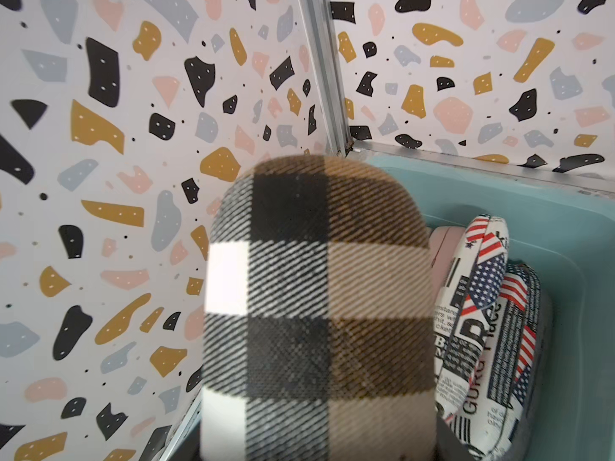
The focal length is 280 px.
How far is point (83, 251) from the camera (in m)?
0.264
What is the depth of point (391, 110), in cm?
48.6
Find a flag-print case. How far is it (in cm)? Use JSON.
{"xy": [468, 292], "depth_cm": 19.9}
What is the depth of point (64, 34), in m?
0.213
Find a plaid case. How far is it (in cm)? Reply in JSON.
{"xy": [319, 423], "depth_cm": 6.0}
